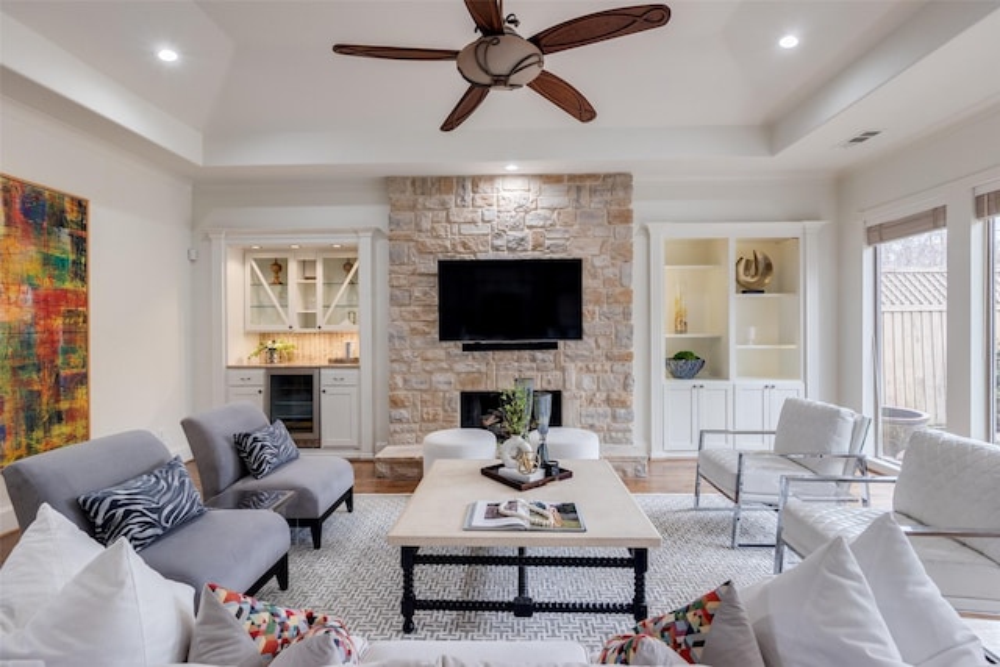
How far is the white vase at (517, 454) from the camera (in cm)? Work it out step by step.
Endpoints: (499, 452), (534, 452)
True size ≈ 18.8 cm
Apparent size = 534 − 499 = 35 px
Focal length ≈ 520 px
Distance = focal length × true size ÷ apparent size = 520 × 18.8 ÷ 35 = 279.3 cm
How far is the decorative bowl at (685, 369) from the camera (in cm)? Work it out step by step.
Endpoints: (666, 366), (704, 365)
True size ≈ 37.4 cm
Apparent size = √((704 − 666)² + (366 − 365)²) = 38 px
Distance = focal length × true size ÷ apparent size = 520 × 37.4 ÷ 38 = 511.8 cm
